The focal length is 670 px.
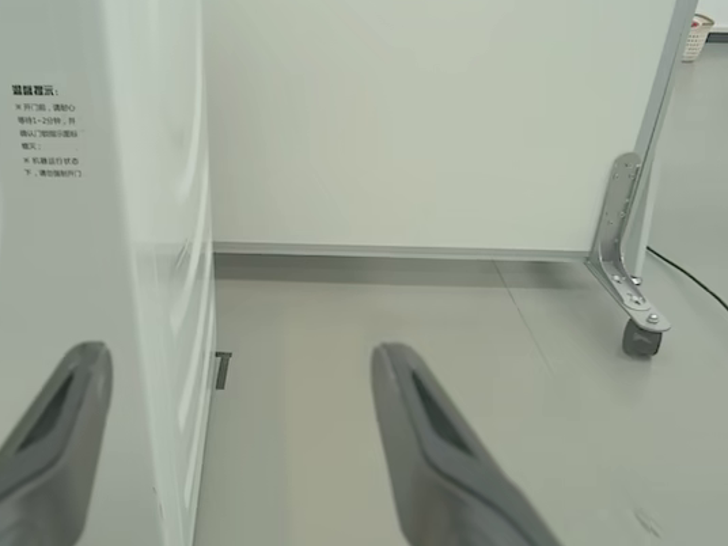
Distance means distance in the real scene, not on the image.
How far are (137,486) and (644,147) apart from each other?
835 millimetres

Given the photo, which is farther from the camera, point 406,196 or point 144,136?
point 406,196

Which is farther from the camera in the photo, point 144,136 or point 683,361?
point 683,361

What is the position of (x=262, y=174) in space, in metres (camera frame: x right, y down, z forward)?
(-0.143, -0.136, 0.929)

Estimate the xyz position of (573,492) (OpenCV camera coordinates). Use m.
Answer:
(0.212, 0.227, 0.720)

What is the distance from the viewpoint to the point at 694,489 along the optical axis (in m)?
0.74

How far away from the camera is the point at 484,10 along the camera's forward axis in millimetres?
883

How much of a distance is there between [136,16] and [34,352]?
0.19 meters

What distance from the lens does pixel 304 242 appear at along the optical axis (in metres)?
0.98

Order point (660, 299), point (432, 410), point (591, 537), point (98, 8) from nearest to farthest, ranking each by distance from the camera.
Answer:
point (432, 410)
point (98, 8)
point (591, 537)
point (660, 299)

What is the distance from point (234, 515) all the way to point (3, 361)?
358 mm

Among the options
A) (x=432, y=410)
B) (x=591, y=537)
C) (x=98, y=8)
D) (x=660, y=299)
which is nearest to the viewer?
(x=432, y=410)

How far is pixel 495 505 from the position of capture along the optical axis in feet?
0.28

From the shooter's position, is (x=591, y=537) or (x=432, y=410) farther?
(x=591, y=537)

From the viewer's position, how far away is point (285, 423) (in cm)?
77.0

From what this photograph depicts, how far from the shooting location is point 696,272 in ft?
3.97

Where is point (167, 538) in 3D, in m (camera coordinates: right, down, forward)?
(-0.136, 0.186, 0.431)

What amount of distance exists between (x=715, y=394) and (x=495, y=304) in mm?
304

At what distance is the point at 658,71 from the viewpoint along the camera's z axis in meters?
0.95

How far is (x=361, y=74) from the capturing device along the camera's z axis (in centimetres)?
89.2

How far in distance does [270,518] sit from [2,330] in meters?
0.39

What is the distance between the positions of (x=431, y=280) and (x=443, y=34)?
0.39 meters

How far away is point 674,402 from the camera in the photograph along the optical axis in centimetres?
87.8
